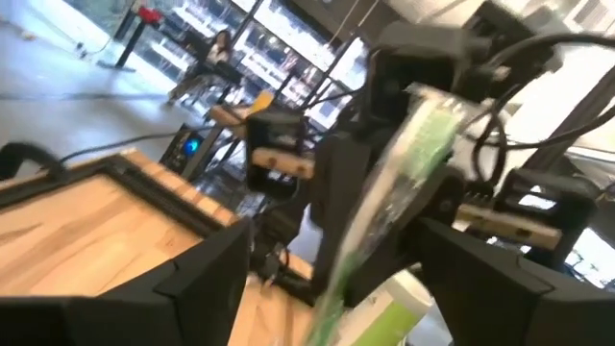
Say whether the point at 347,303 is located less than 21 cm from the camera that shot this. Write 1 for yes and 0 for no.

1

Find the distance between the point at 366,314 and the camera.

about 56.8 cm

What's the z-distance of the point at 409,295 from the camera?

about 53.8 cm

